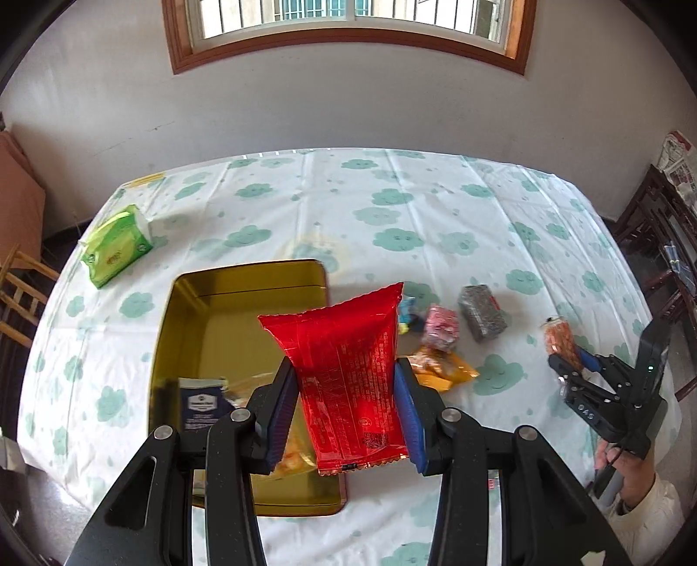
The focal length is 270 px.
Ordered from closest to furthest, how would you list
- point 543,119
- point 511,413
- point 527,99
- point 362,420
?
point 362,420 → point 511,413 → point 527,99 → point 543,119

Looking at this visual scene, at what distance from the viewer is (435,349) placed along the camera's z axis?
248 millimetres

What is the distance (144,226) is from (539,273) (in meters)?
0.650

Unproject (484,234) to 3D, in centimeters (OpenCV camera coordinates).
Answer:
(21.4, -9.7, 37.3)

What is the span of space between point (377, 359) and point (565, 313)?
352 millimetres

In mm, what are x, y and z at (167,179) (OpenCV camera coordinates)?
(-423, -276, 485)

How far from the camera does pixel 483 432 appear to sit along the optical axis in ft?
0.212

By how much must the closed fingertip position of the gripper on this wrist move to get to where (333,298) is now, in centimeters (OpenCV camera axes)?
(-1.5, -3.2, 17.5)

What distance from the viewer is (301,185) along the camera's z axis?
0.430 m

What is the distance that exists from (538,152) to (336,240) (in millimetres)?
1435

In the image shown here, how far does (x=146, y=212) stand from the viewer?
41.5 centimetres

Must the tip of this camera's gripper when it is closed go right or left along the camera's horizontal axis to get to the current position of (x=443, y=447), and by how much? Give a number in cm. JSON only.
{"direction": "right", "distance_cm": 2.8}

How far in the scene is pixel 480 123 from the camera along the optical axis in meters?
0.955

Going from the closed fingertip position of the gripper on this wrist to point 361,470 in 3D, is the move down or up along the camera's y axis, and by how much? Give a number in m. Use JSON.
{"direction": "down", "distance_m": 0.123}

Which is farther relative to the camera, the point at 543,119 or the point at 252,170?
the point at 543,119

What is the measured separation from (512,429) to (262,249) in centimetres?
37.6

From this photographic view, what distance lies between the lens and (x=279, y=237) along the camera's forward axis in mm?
362

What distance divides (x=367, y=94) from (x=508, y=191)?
80.3 centimetres

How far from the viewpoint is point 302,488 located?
0.639 feet

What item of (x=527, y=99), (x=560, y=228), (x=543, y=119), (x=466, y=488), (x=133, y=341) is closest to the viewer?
(x=466, y=488)

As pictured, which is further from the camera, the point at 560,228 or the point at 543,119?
the point at 543,119

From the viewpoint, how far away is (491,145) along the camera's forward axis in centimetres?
104.3

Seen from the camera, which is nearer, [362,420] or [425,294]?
[362,420]

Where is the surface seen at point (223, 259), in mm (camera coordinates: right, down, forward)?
(-169, -51, 340)

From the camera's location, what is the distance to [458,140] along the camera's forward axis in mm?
1042

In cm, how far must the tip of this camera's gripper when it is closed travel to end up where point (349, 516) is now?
17.0

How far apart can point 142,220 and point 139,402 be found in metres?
0.308
